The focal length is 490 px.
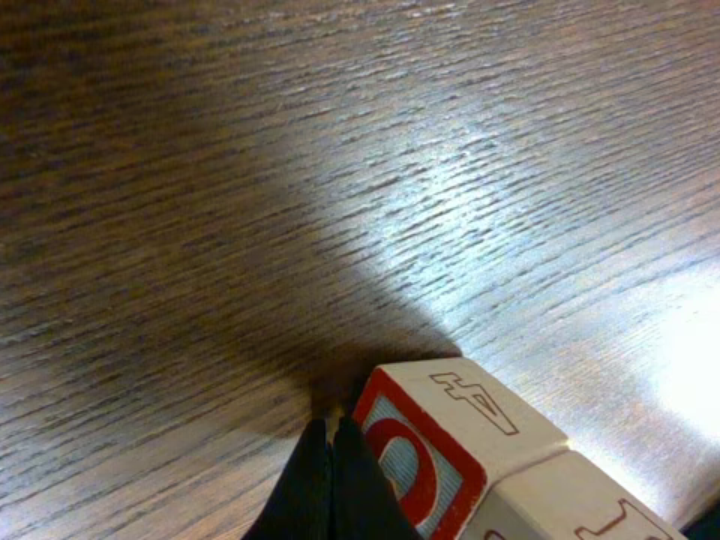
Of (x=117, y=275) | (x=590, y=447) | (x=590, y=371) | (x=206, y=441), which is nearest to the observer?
(x=117, y=275)

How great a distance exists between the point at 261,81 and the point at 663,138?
0.098 m

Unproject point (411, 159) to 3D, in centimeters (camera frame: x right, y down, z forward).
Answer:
(0.8, -1.8, 8.0)

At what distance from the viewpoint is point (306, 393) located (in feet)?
0.308

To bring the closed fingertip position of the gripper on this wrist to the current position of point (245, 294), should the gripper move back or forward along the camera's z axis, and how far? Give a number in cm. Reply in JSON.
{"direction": "back", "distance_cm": 1.9}

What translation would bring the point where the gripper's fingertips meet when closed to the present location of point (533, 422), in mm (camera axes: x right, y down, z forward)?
(39, -5, 0)

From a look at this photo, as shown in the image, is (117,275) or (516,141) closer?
(117,275)

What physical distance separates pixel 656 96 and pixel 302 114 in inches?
3.25

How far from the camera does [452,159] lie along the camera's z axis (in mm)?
85

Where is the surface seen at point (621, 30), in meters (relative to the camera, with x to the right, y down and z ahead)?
(0.048, -0.044, 0.091)

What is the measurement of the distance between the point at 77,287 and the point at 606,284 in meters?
0.126

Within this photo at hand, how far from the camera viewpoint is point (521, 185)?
3.82 inches

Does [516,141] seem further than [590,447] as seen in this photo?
No

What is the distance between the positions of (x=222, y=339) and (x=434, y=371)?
0.046 metres

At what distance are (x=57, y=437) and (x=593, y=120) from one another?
0.364 feet

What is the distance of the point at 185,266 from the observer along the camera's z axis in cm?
6.9

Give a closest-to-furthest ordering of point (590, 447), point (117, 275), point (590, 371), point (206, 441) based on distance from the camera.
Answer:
point (117, 275), point (206, 441), point (590, 371), point (590, 447)

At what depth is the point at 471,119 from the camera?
3.26 inches

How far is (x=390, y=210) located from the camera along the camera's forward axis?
83 millimetres

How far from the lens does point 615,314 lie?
0.477ft

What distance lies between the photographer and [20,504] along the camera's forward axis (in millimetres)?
73

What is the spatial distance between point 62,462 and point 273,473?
4.1 centimetres

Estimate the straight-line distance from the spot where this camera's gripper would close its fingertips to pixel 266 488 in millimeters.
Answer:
20

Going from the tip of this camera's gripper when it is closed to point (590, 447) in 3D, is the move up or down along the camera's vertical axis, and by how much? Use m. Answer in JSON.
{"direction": "down", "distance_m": 0.035}

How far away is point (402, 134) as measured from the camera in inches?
3.03

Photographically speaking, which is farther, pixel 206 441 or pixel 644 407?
pixel 644 407

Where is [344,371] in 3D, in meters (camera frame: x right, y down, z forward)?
(-0.003, 0.020, 0.096)
